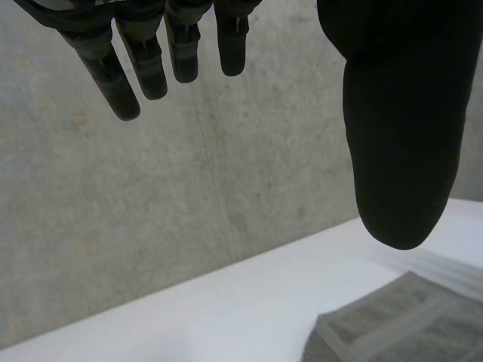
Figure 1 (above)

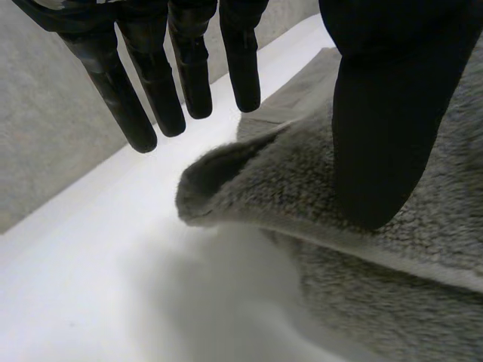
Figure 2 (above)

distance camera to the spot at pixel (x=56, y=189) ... 21 inches.
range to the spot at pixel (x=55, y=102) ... 20 inches.
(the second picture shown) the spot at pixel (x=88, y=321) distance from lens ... 9 inches.
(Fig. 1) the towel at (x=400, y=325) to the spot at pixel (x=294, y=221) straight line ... 16 inches.
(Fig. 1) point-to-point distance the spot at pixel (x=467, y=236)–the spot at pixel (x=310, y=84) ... 20 inches.
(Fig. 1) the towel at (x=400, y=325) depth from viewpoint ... 16 inches.
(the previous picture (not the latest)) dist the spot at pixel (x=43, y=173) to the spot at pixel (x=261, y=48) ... 22 inches.
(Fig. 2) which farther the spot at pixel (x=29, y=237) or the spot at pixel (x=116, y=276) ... The spot at pixel (x=29, y=237).
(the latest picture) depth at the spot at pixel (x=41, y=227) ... 17 inches.
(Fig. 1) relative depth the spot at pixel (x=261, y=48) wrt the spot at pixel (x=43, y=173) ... 6 inches.
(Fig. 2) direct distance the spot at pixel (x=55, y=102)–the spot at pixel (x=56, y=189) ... 6 inches.
